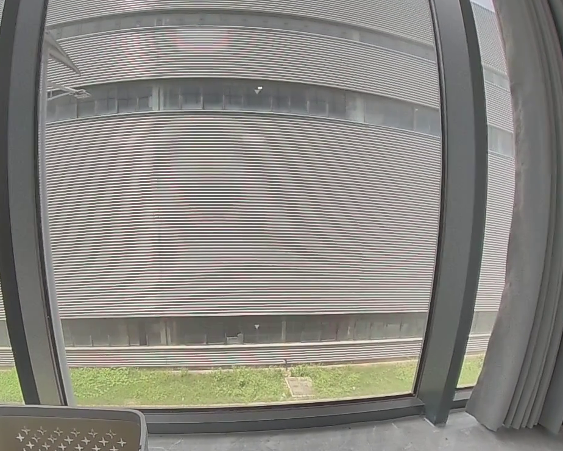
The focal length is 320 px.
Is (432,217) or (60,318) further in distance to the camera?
(432,217)

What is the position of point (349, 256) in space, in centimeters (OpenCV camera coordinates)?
(23.8, 10.1, 112.0)

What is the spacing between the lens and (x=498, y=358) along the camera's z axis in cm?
100.5

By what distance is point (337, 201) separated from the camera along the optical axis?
1107 millimetres

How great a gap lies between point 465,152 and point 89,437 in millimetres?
1404

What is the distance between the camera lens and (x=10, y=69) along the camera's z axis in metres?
0.72

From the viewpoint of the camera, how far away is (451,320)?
3.557ft

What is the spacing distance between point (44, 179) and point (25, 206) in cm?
12.4

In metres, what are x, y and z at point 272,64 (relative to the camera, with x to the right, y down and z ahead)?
(-0.016, -0.539, 1.055)

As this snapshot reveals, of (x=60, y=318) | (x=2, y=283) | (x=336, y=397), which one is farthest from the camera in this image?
(x=336, y=397)

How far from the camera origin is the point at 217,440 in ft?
2.90

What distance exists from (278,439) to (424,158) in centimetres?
114.5

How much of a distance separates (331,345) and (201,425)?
556 millimetres

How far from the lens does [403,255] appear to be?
117.0 cm

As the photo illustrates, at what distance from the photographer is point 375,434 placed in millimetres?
972

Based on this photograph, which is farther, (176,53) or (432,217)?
(432,217)

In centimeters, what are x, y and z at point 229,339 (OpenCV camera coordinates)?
(-17.5, 38.5, 102.7)

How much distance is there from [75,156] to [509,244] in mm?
1492

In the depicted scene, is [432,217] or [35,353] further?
[432,217]

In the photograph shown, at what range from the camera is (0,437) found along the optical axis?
1.284 feet

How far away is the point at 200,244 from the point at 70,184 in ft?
1.54

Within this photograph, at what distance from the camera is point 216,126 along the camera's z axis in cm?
101.6

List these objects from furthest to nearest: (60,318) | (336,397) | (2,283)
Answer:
(336,397), (60,318), (2,283)
